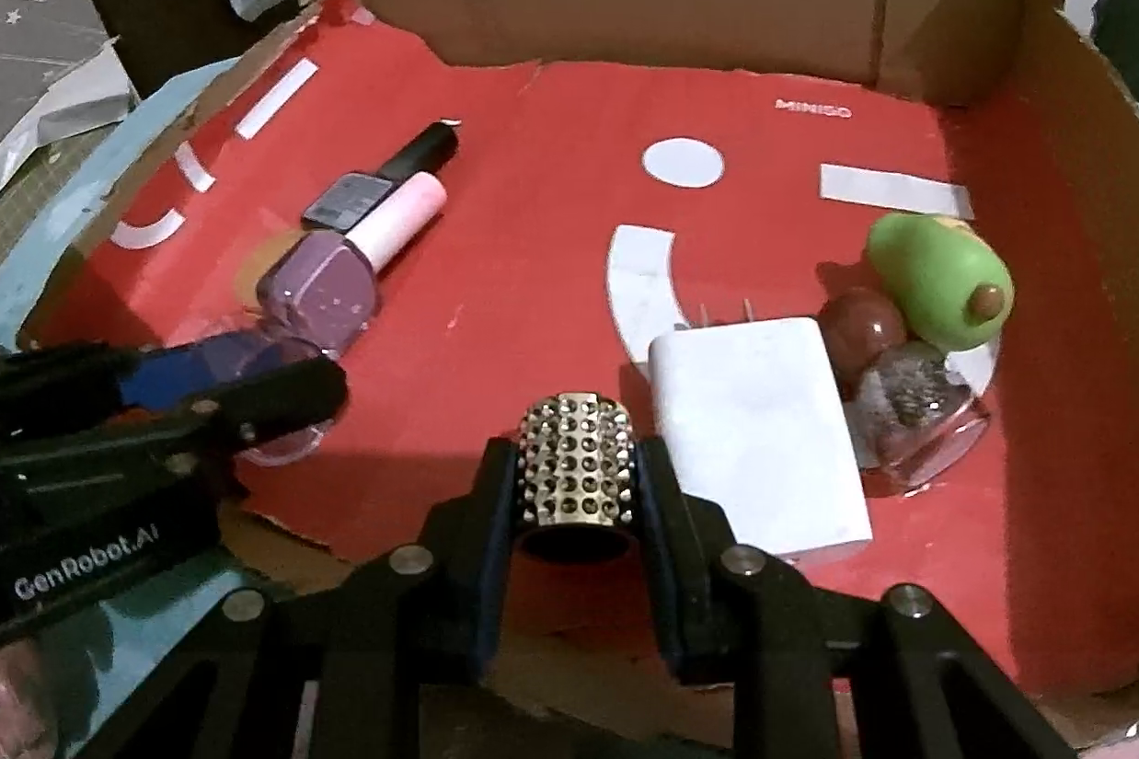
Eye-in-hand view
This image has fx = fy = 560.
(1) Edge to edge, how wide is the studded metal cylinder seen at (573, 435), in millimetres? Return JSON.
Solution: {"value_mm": 22}
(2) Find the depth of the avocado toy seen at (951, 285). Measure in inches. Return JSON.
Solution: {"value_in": 5}
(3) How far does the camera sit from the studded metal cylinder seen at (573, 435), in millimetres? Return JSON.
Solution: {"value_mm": 111}
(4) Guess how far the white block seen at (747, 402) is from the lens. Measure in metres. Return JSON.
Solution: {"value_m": 0.12}
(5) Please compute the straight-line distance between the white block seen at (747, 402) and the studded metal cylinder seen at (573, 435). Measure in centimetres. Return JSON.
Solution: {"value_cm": 4}
